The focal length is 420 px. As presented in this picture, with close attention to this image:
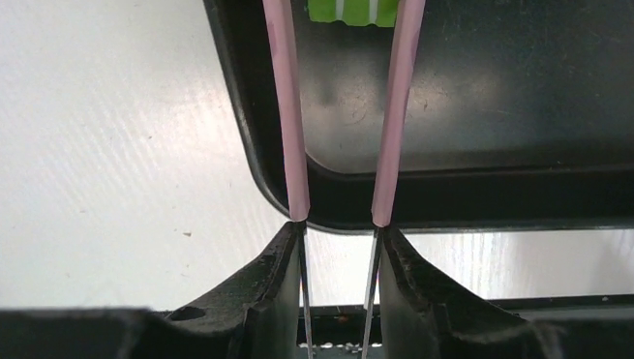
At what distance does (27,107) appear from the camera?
0.19 metres

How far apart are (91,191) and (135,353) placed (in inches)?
8.47

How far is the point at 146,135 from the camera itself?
0.642ft

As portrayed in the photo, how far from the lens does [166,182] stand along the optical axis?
0.697 feet

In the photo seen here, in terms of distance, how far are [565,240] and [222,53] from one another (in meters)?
0.19

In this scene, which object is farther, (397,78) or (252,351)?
(397,78)

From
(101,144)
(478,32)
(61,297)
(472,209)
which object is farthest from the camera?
(61,297)

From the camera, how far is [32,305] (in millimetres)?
295

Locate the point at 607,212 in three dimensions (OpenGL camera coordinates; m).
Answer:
(0.123, -0.014, -0.167)

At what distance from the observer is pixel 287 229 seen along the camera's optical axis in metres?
0.13

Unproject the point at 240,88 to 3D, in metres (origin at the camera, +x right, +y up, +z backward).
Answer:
(-0.027, 0.032, -0.151)

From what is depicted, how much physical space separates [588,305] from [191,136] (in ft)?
0.80

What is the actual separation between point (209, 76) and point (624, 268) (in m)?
0.24

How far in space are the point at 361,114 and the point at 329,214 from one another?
4.7 centimetres

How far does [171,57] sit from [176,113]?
0.085 feet

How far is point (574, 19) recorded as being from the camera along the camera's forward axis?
0.14 metres

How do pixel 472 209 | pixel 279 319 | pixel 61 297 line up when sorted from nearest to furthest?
pixel 279 319 → pixel 472 209 → pixel 61 297

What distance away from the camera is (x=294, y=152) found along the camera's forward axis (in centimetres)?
12.7

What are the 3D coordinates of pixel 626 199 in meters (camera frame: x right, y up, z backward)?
(0.133, -0.009, -0.168)

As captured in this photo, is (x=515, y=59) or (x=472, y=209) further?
(x=472, y=209)

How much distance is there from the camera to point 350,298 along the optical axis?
25.6cm

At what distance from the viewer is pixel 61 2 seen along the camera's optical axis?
16.2 cm
